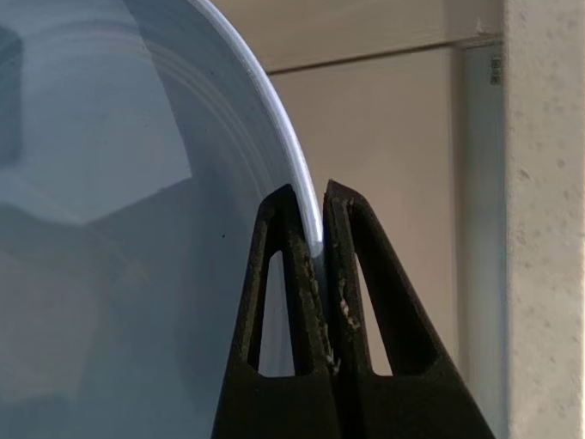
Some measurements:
Input: Now find how far point (361, 167) is from point (567, 227).
A) 12.8 centimeters B) 3.7 centimeters C) 6.8 centimeters
Output: A
Input: Now find how far point (567, 30) is from point (575, 57).
A) 1.3 centimeters B) 2.6 centimeters C) 10.2 centimeters D) 5.2 centimeters
Output: A
Input: Does the gap between the lens and point (361, 167) exceed 21 centimeters?
A) No B) Yes
Output: B
Input: How far back from the lens is point (567, 227)?
A) 49.8 centimeters B) 27.6 centimeters
Output: B
Input: Is point (575, 57) at less than 35 centimeters from the camera?
A) Yes B) No
Output: A
Input: At what distance from the camera does point (581, 136) appear?
A) 3.5 centimeters B) 6.9 centimeters C) 26.6 centimeters D) 13.5 centimeters
Output: C
